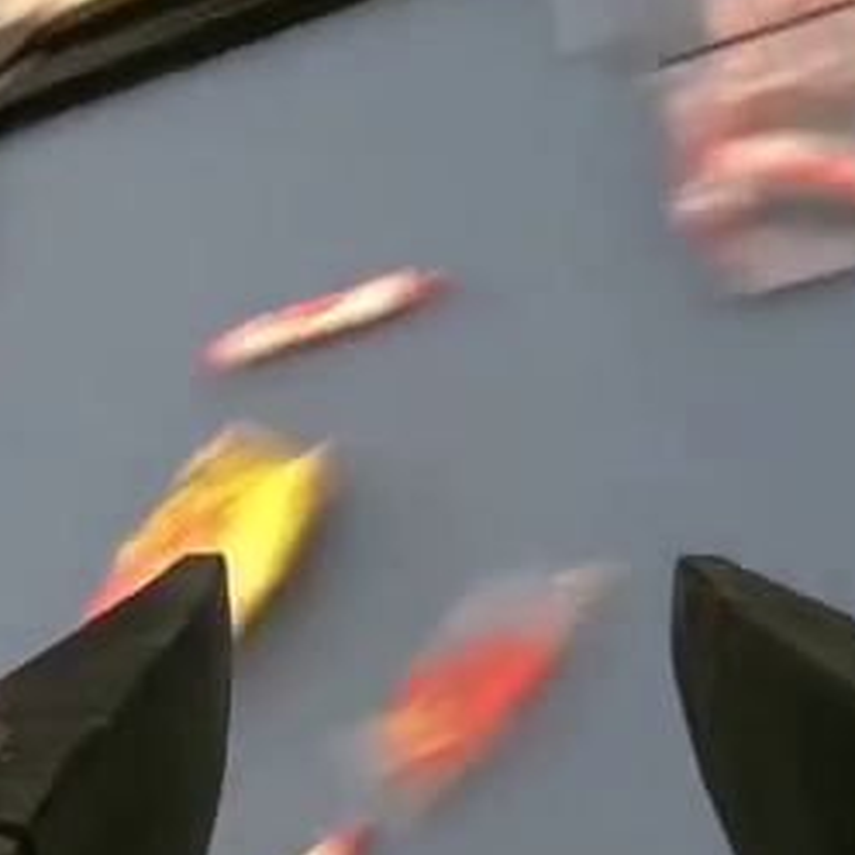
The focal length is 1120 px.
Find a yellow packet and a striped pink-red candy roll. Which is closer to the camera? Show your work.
Yellow packet: at (236, 508), depth ≈ 33.8 cm
Striped pink-red candy roll: at (343, 312), depth ≈ 39.0 cm
Compare the depths: 33.8 < 39.0
Closer to the camera: yellow packet
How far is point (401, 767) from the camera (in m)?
0.286
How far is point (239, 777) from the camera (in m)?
0.305
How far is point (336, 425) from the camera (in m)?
0.369
